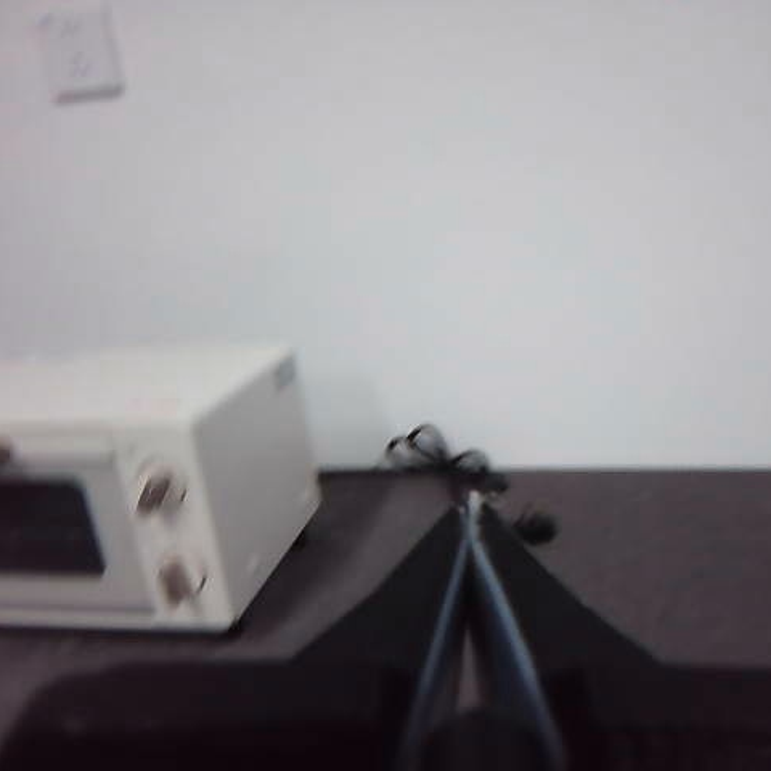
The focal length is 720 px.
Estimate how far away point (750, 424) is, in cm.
82.1
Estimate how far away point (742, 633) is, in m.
0.562
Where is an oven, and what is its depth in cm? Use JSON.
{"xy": [124, 484], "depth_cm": 53.3}
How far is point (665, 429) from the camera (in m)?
0.837
